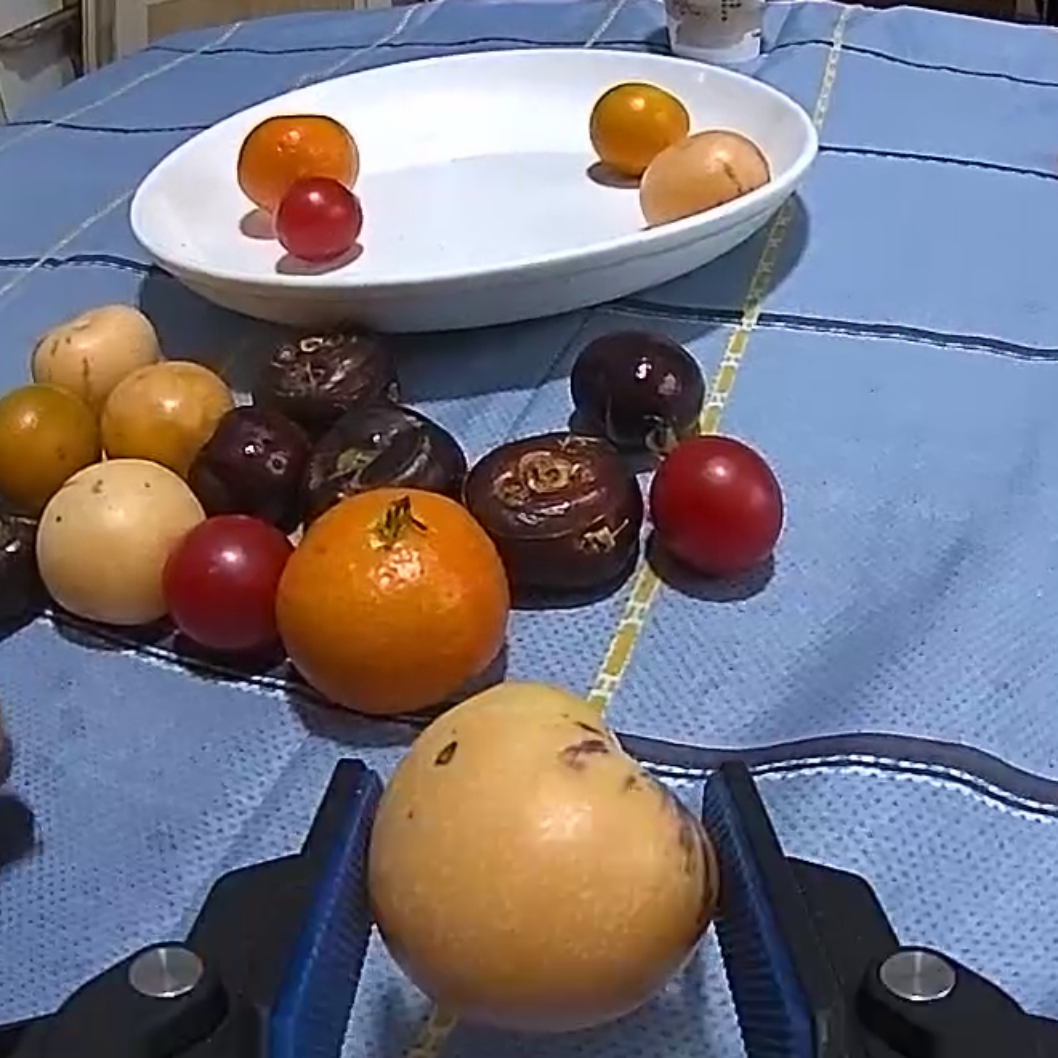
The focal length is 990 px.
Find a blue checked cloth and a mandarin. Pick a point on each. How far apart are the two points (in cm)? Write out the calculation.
Blue checked cloth: pixel (1007, 678), depth: about 18.7 cm
Mandarin: pixel (393, 598), depth: about 17.9 cm
Gap in the image plane: about 12.5 cm
Depth gap = 18.7 - 17.9 = 0.8 cm
Total distance = sqrt(gap in the image plane^2 + depth gap^2) = sqrt(12.5^2 + 0.8^2) = 12.5 cm
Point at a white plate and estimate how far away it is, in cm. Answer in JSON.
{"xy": [491, 215], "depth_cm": 35.8}
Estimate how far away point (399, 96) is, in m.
0.434
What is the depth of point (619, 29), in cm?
58.2
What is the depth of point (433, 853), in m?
0.100
